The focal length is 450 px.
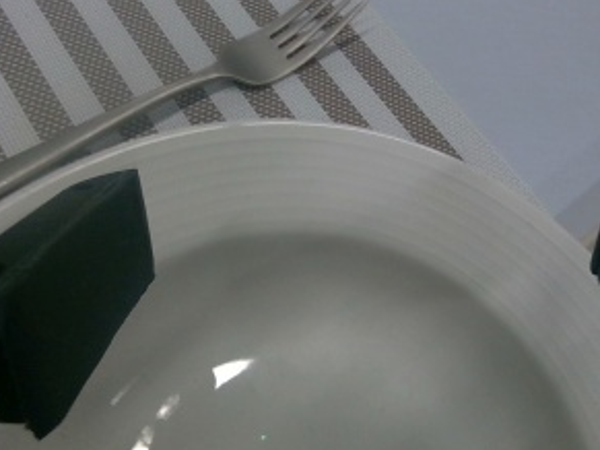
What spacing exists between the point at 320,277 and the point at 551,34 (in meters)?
0.163

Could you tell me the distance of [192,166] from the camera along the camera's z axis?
119 mm

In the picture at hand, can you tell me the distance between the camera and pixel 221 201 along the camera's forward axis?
0.122 metres

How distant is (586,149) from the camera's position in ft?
0.568

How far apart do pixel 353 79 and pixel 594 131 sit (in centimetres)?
10.5

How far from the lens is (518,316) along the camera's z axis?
12.0 centimetres

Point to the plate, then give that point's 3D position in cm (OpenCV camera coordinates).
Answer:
[372,341], at (2.2, 3.5, 13.4)

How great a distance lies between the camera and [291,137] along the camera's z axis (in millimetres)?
123

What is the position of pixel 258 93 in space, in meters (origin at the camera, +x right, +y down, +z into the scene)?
(-0.015, -0.049, 0.171)

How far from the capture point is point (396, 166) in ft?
0.411

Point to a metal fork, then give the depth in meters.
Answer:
[168,91], 0.167 meters

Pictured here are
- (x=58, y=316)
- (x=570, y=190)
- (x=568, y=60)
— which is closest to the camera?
(x=58, y=316)

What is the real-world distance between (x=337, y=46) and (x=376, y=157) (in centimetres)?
7.8

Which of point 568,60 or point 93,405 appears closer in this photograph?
point 93,405

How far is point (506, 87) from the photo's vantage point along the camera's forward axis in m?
0.182

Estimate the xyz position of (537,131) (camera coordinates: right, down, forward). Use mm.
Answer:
(97, -39, 175)

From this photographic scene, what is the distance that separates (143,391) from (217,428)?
0.023 m

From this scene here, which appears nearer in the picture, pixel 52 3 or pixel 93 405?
pixel 93 405

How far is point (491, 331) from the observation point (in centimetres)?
12.4
